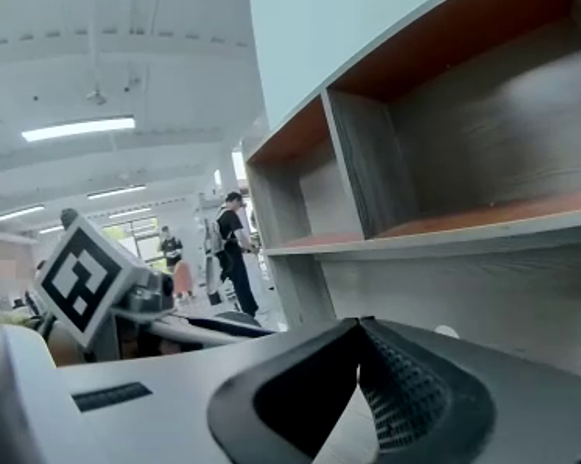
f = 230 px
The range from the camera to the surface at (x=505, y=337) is 25.1 centimeters.
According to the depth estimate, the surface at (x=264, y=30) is 60.3 centimeters from the camera.
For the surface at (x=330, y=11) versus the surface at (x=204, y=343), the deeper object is the surface at (x=330, y=11).
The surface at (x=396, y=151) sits 32.8 centimeters from the camera.
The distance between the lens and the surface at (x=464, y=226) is 17.4 centimeters.
